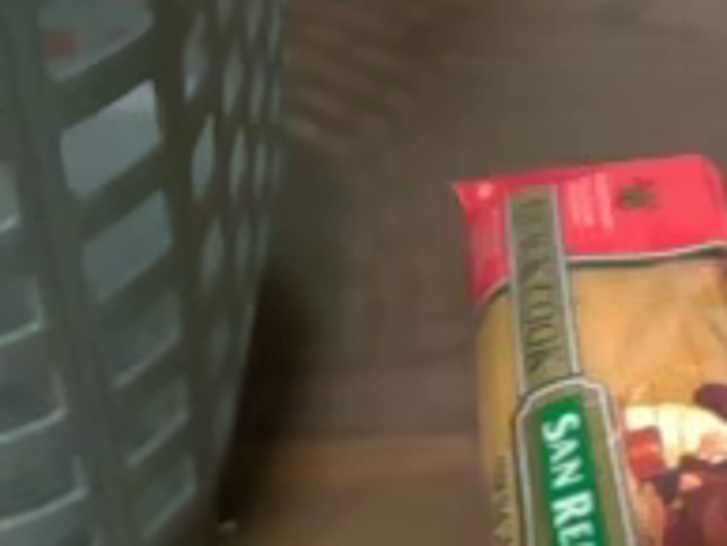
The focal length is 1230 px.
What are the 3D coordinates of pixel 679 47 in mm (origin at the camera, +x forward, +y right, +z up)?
(514, 138, 99)

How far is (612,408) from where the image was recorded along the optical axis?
29.3cm

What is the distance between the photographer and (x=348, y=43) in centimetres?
54.1

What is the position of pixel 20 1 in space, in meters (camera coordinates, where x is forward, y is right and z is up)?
(0.179, -0.047, 0.038)

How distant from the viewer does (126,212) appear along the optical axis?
219 millimetres

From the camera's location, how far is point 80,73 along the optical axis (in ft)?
0.64

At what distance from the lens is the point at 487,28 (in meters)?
0.54

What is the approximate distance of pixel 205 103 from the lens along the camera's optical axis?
238mm

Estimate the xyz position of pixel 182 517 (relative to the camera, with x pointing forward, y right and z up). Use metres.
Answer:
(0.280, -0.037, -0.053)

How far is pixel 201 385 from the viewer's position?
0.27 meters

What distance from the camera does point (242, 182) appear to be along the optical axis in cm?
29.8

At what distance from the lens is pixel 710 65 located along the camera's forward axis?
500 millimetres
